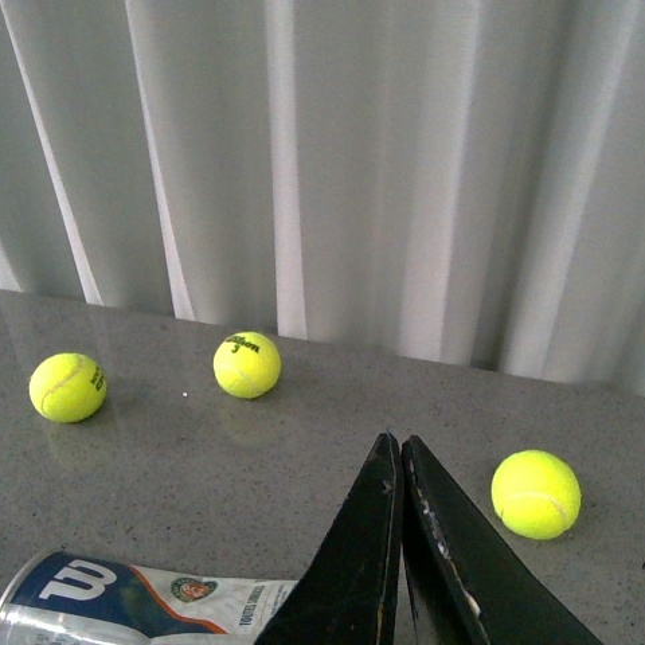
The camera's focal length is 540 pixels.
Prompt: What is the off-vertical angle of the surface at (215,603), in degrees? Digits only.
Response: 58

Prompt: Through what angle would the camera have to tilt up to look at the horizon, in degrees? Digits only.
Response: 31

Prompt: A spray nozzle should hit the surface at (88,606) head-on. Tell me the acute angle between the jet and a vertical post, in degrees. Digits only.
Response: 14

